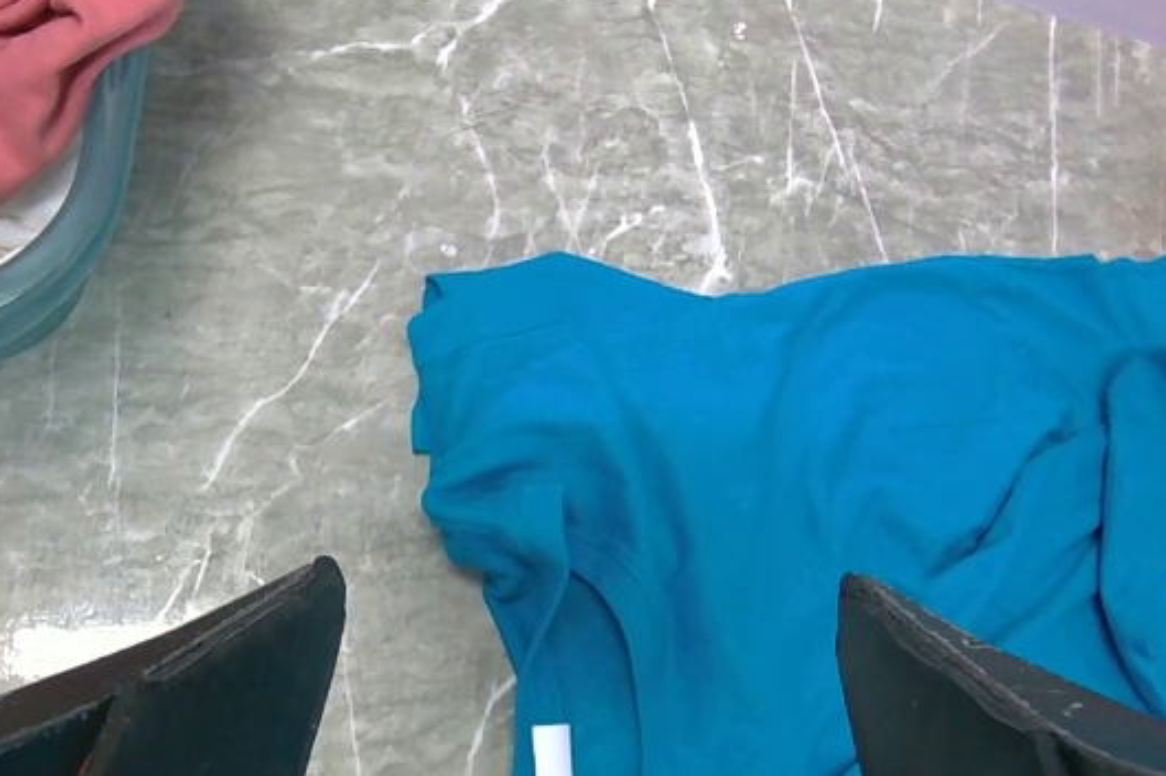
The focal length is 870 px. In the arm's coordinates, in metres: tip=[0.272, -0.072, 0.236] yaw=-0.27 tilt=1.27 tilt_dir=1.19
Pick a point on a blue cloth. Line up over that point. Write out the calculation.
Blue cloth: pixel (1003, 437)
Going straight down, the gripper lands at: (420, 718)
Gap right in the image ≈ 0.306 m
Gap up in the image ≈ 0.168 m
Image right, in the arm's axes = (cos(yaw), sin(yaw)) = (cos(-0.27), sin(-0.27)) = (0.964, -0.267)
Image up, in the arm's axes = (-sin(yaw), cos(yaw)) = (0.267, 0.964)
Move = gap right * image right + gap up * image up = 0.306 * (0.964, -0.267) + 0.168 * (0.267, 0.964) = (0.340, 0.080) m
New position = tip + move = (0.272, -0.072) + (0.340, 0.080) = (0.612, 0.008) m
Distance to move = sqrt(0.340^2 + 0.080^2) = 0.349 m
Lined up before the move (within 0.02 m)? 0.349 >= 0.02, so no
